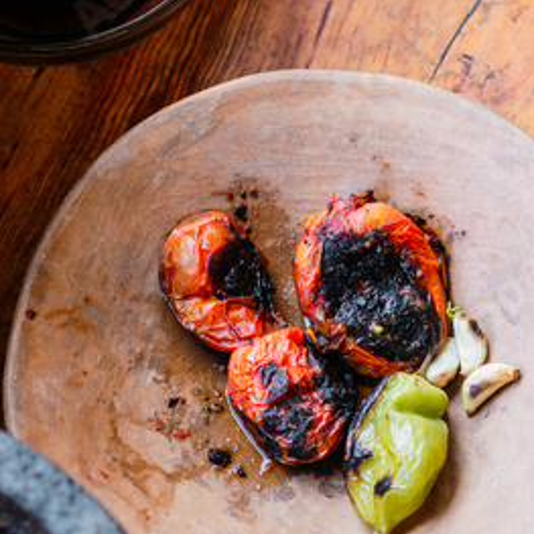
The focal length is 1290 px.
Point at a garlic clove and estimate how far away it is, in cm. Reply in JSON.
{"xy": [470, 342], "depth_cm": 46.3}
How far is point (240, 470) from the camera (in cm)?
46.8
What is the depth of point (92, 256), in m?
0.464
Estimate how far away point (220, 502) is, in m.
0.461
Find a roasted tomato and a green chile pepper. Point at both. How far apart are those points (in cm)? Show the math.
Roasted tomato: at (372, 285), depth ≈ 46.6 cm
Green chile pepper: at (396, 451), depth ≈ 44.5 cm
Difference across the image ≈ 5.8 cm
Depth difference = 46.6 − 44.5 = 2.1 cm
Total distance = √(difference across the image² + depth difference²) = √(5.8² + 2.1²) = 6.2 cm
